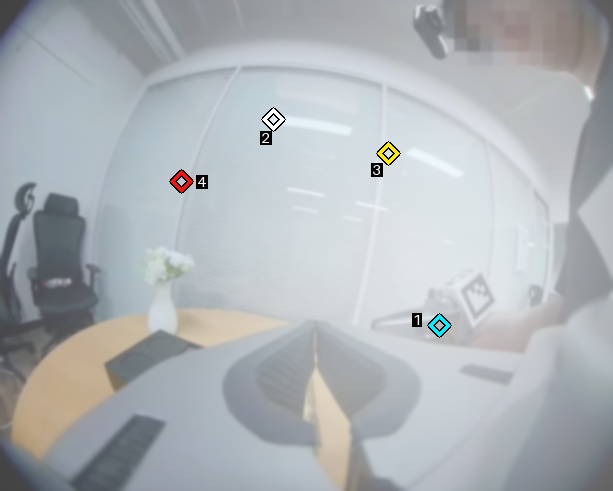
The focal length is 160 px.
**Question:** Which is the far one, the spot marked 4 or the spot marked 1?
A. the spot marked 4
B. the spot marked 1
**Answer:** A

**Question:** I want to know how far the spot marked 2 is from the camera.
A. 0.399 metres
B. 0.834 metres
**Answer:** B

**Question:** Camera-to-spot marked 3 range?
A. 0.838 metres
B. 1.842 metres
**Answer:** A

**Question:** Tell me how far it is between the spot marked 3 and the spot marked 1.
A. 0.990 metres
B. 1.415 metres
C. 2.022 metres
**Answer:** A

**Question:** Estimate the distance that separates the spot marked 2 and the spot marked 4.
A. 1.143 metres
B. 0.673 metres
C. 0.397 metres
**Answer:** B

